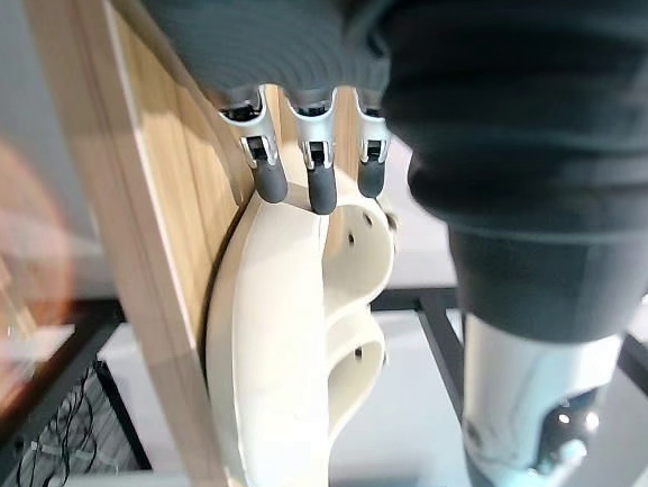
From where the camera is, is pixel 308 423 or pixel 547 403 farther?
pixel 308 423

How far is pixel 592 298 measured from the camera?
5.5 centimetres

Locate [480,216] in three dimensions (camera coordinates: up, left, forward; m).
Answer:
(0.004, -0.026, 0.055)

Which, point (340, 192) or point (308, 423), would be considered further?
point (340, 192)

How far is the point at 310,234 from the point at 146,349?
0.066 m

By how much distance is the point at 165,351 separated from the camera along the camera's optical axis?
95mm

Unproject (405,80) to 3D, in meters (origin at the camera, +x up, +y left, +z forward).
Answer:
(0.029, -0.014, 0.060)

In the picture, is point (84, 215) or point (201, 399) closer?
point (201, 399)

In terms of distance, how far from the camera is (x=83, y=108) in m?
0.072

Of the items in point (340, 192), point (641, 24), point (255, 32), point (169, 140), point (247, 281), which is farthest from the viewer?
point (340, 192)

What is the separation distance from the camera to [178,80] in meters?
0.083

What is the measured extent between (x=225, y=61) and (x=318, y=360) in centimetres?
9.7

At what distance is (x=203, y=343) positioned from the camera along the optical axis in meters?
0.102

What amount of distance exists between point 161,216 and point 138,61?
3.3cm

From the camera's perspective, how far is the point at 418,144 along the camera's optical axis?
0.215 ft

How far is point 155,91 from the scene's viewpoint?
78mm

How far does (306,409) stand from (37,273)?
30.8cm

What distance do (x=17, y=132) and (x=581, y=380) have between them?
33.7 cm

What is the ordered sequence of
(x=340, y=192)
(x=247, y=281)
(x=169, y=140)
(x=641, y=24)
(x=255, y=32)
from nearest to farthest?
(x=641, y=24)
(x=255, y=32)
(x=169, y=140)
(x=247, y=281)
(x=340, y=192)

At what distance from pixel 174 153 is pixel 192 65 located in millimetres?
25

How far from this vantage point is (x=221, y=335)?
10.0 centimetres

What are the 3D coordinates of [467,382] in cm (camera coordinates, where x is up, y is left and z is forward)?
(-3.9, -4.0, 9.1)

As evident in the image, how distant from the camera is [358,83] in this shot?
71 mm
